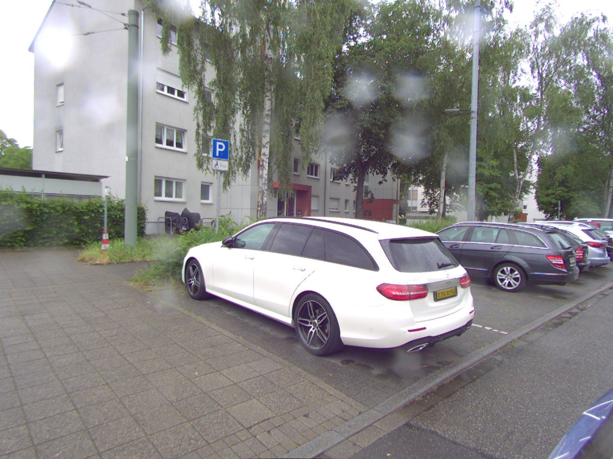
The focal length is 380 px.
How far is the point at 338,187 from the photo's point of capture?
35901mm

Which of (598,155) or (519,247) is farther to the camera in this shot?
(598,155)

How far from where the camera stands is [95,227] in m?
12.5

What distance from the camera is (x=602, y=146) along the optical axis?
106 ft

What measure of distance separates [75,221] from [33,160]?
51.6 ft

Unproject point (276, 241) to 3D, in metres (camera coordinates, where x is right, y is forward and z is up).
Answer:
(-0.40, 4.98, -0.15)

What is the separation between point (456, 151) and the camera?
23.7 metres

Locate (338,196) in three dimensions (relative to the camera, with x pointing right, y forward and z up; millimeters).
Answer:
(2963, 35913, 3012)

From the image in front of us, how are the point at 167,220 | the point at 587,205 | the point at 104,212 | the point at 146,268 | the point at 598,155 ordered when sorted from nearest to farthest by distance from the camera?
the point at 146,268 → the point at 104,212 → the point at 167,220 → the point at 598,155 → the point at 587,205

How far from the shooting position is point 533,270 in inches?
323

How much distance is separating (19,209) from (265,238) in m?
9.90

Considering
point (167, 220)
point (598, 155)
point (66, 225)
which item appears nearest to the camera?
point (66, 225)

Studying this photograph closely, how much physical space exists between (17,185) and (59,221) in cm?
187

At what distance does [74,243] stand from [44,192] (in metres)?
2.02

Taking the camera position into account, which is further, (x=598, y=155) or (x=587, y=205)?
(x=587, y=205)

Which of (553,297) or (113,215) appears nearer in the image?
(553,297)

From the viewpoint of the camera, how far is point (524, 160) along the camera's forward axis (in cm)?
3655

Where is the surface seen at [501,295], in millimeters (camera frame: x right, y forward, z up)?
(3921, 7880, -1292)

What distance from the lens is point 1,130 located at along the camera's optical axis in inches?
2574

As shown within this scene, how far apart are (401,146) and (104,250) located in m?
21.1

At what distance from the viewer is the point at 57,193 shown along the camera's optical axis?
41.2 feet

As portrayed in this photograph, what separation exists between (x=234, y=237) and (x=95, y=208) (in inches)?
360

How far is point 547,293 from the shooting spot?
8.40 metres
